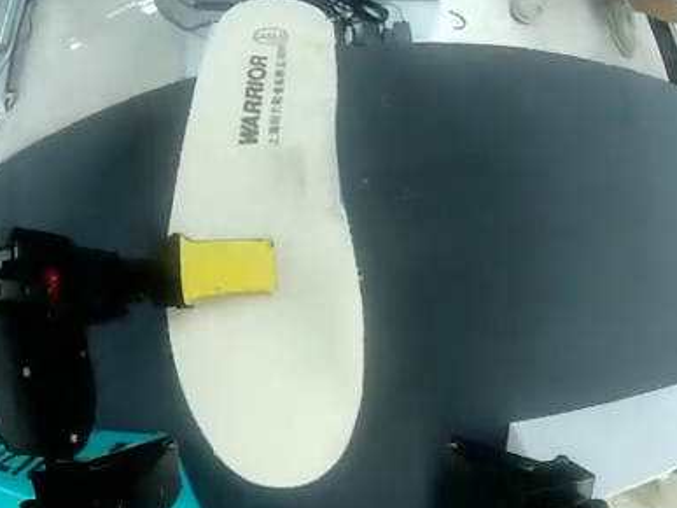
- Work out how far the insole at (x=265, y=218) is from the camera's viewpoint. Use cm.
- 16.6 centimeters
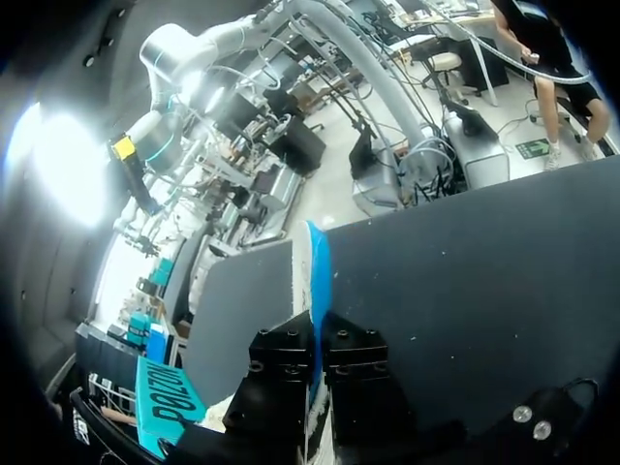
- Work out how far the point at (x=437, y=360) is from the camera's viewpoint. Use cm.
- 12.1 centimeters
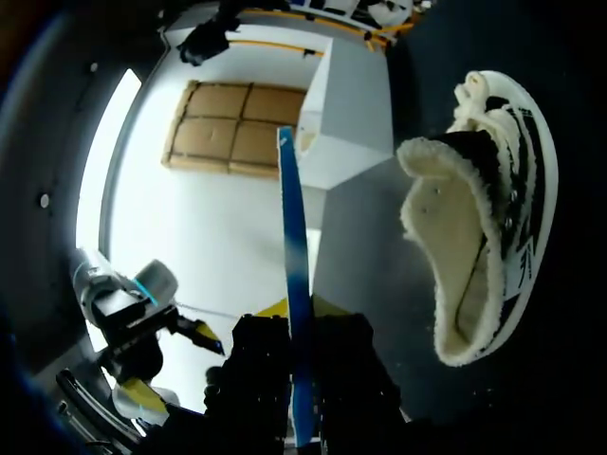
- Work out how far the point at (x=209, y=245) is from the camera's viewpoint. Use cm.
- 142.7 centimeters
